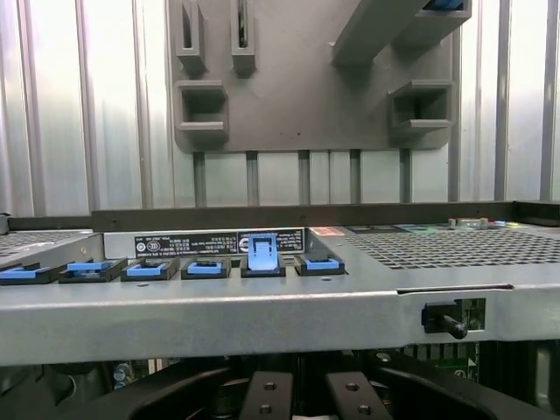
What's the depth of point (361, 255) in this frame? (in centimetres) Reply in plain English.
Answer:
In this image, the depth of point (361, 255) is roughly 15.2 cm.
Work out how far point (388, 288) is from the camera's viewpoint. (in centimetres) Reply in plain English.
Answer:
From where the picture was taken, point (388, 288) is about 10.3 cm away.
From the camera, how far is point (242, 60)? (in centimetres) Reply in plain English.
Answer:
Point (242, 60) has a depth from the camera of 23.8 cm.
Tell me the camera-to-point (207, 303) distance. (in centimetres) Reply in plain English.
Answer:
The distance from the camera to point (207, 303) is 9.6 cm.
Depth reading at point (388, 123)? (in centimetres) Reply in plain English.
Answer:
Relative to the camera, point (388, 123) sits at a depth of 26.2 cm.
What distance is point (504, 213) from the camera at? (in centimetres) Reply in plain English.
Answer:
The distance from the camera to point (504, 213) is 25.8 cm.
